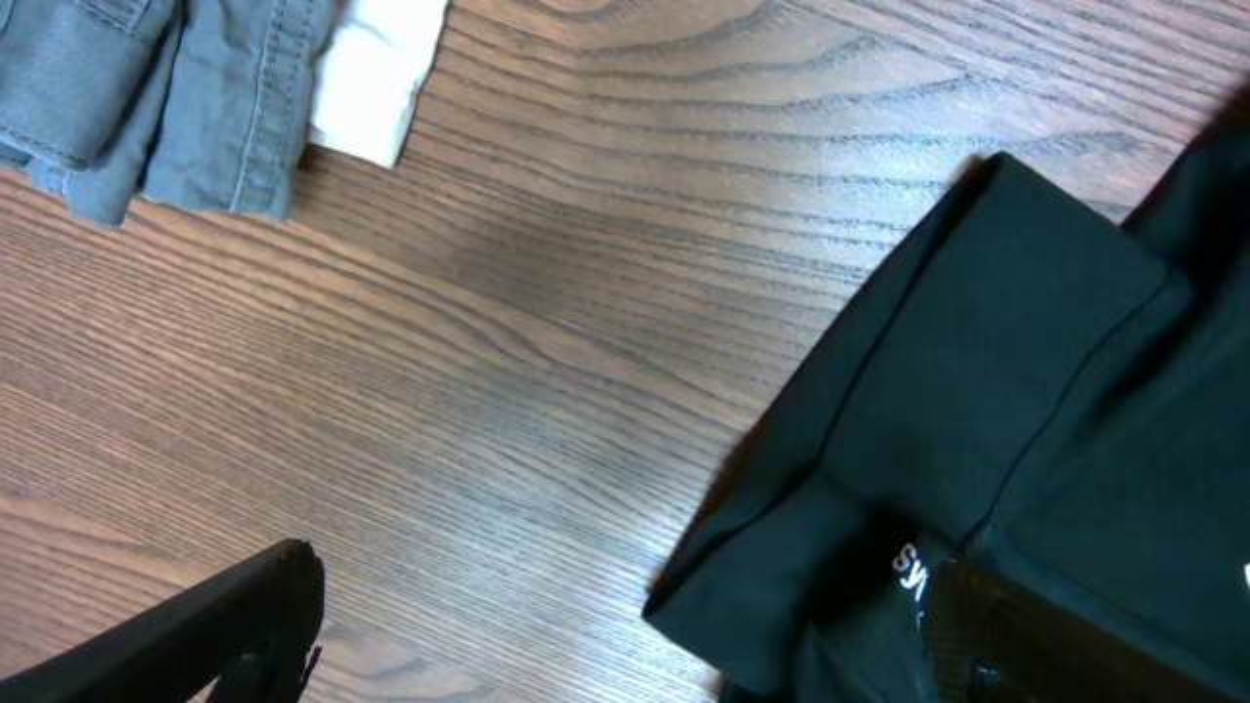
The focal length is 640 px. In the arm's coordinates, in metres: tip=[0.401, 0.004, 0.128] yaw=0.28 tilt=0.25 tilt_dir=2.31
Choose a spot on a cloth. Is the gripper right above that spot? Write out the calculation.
Cloth: pixel (1004, 422)
Spot straight below the gripper: (669, 363)
Error right in the picture: about 0.112 m
Error up in the picture: about -0.013 m
Picture right, in the arm's axes = (cos(yaw), sin(yaw)) = (cos(0.28), sin(0.28)) = (0.961, 0.276)
Picture up, in the arm's axes = (-sin(yaw), cos(yaw)) = (-0.276, 0.961)
Move = error right * picture right + error up * picture up = 0.112 * (0.961, 0.276) + (-0.013) * (-0.276, 0.961) = (0.111, 0.018) m
Target = tip + move = (0.401, 0.004) + (0.111, 0.018) = (0.512, 0.022) m
Length of the move = sqrt(0.111^2 + 0.018^2) = 0.112 m
Lined up (within 0.02 m)? 0.112 >= 0.02, so no
